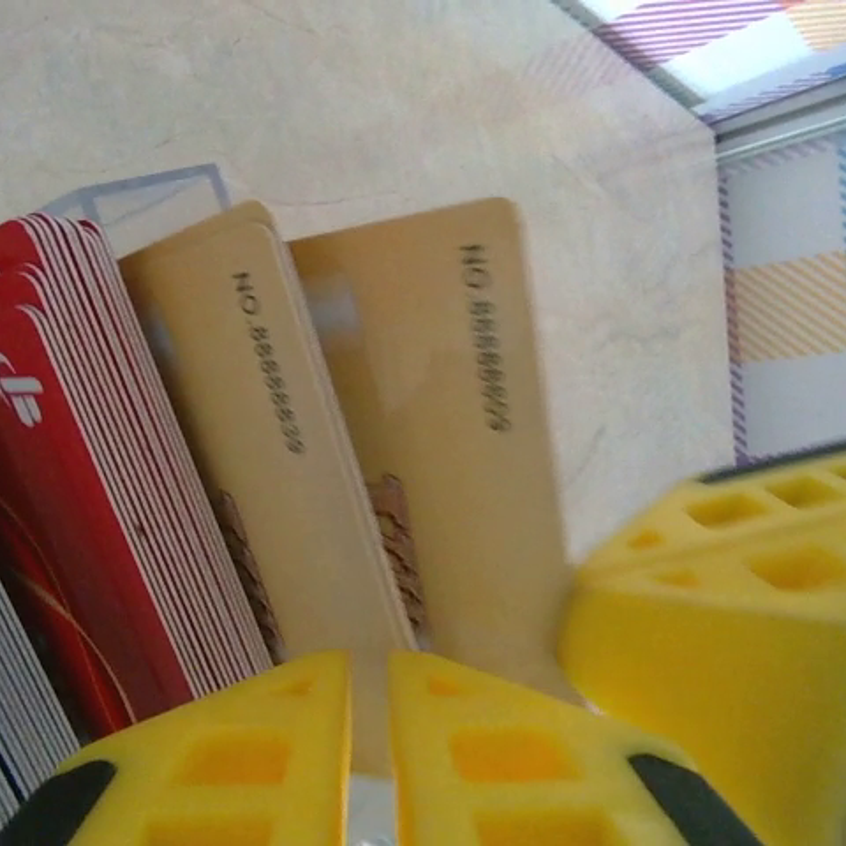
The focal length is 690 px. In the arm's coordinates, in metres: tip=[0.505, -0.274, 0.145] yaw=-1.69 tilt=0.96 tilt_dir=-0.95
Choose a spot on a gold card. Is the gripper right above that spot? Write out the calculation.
Gold card: pixel (215, 289)
Going straight down, the gripper lands at: (259, 662)
Offset right in the image ≈ -0.018 m
Offset up in the image ≈ 0.054 m
Image right, in the arm's axes = (cos(yaw), sin(yaw)) = (cos(-1.69), sin(-1.69)) = (-0.119, -0.993)
Image up, in the arm's axes = (-sin(yaw), cos(yaw)) = (0.993, -0.119)
Move = offset right · image right + offset up · image up = -0.018 · (-0.119, -0.993) + 0.054 · (0.993, -0.119) = (0.056, 0.011) m
New position = tip + move = (0.505, -0.274) + (0.056, 0.011) = (0.561, -0.263) m
Distance to move = √(0.056² + 0.011²) = 0.057 m
Lined up (within 0.02 m)? 0.057 ≥ 0.02, so no
